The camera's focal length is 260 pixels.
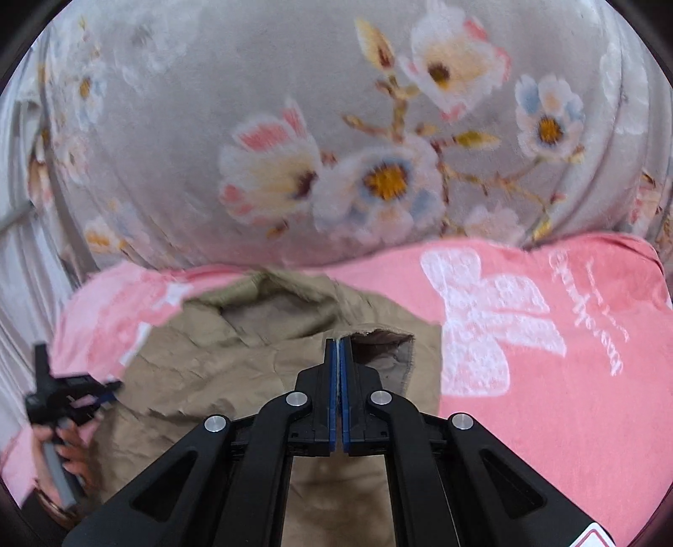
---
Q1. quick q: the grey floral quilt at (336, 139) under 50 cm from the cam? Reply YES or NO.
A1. YES

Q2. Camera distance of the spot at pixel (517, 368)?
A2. approx. 24.9 cm

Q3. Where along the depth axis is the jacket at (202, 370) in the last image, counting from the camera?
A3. approx. 30.7 cm

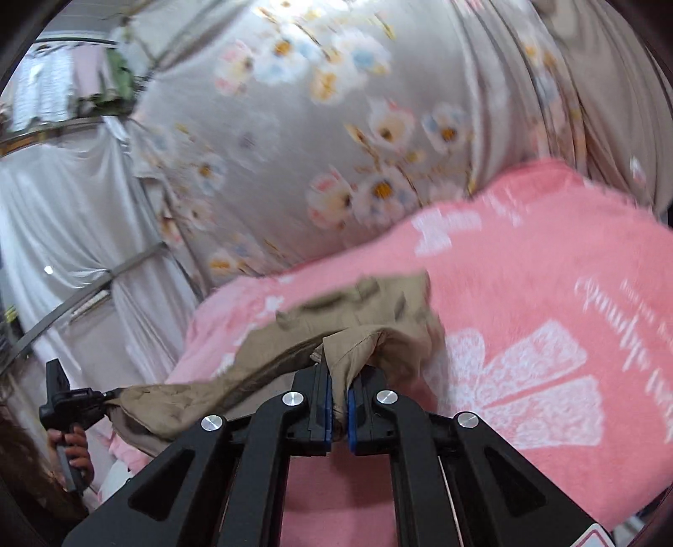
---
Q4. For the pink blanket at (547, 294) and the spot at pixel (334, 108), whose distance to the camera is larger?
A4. the spot at pixel (334, 108)

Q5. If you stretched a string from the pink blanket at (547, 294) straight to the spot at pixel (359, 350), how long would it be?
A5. approx. 37.4 cm

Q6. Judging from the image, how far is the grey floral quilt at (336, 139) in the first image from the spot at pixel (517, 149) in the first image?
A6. approx. 29.0 cm

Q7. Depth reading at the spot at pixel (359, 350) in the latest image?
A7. approx. 10.5 cm

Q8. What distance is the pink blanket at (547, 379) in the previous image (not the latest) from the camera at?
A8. approx. 22.3 cm

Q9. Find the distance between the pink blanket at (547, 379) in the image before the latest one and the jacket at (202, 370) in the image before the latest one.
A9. approx. 44.4 cm

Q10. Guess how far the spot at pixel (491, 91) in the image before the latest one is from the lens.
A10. approx. 25.2 cm

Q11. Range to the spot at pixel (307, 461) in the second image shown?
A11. approx. 29.2 cm

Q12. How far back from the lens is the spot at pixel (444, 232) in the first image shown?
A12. approx. 46.1 cm

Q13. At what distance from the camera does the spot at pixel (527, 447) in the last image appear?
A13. approx. 16.8 cm

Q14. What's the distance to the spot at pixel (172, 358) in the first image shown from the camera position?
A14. approx. 33.1 cm

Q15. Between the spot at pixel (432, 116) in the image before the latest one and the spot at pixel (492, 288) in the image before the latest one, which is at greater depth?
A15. the spot at pixel (492, 288) in the image before the latest one

